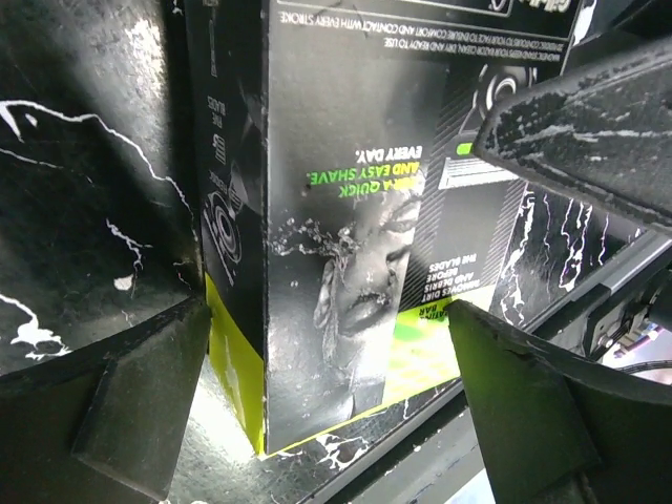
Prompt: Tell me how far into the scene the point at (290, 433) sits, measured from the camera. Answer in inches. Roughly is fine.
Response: approximately 5 inches

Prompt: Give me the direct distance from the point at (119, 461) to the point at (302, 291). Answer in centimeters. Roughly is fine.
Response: approximately 6 centimeters

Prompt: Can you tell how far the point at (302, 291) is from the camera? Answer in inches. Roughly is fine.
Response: approximately 4 inches

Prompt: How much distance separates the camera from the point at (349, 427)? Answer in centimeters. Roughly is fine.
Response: approximately 25 centimeters

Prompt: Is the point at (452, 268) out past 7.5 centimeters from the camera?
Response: yes

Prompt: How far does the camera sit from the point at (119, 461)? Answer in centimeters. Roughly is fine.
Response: approximately 9 centimeters

